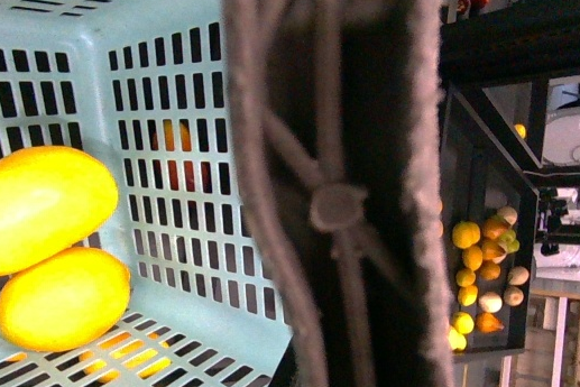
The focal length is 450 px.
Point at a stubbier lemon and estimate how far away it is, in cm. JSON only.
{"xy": [63, 298], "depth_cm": 27.3}
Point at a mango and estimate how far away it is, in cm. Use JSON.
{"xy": [19, 210], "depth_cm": 23.7}
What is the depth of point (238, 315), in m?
0.30
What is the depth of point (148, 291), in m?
0.34
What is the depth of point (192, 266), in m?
0.32
